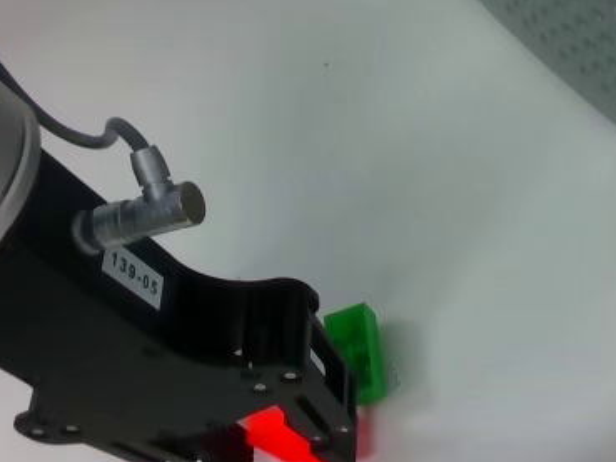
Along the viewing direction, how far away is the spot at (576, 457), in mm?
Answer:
287 millimetres
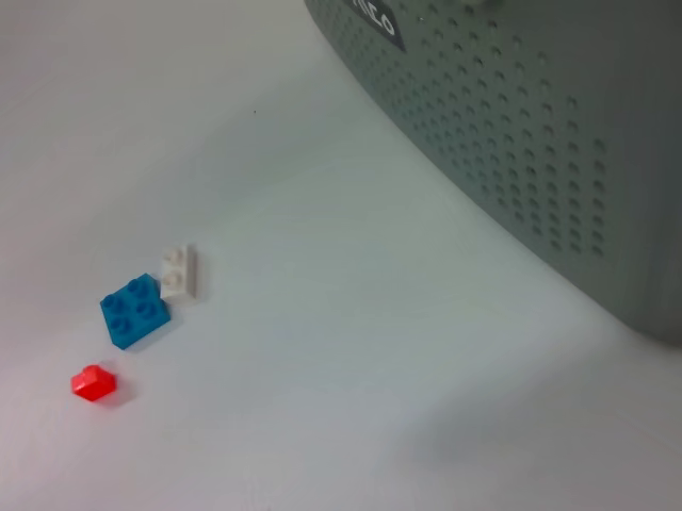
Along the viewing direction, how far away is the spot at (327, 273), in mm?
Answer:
334 millimetres
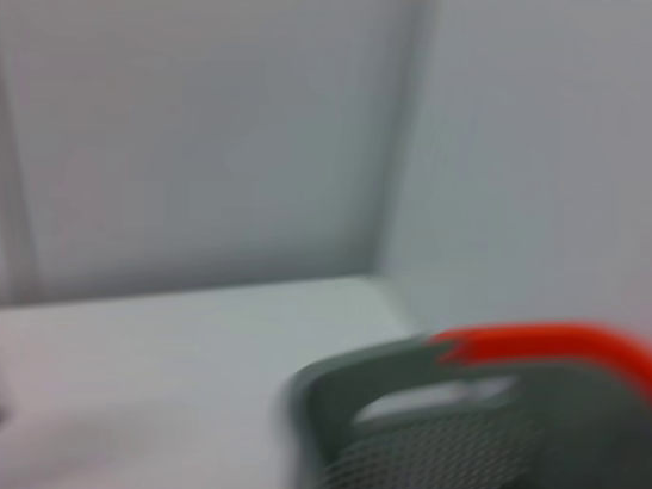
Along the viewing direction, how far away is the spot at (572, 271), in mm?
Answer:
545 millimetres
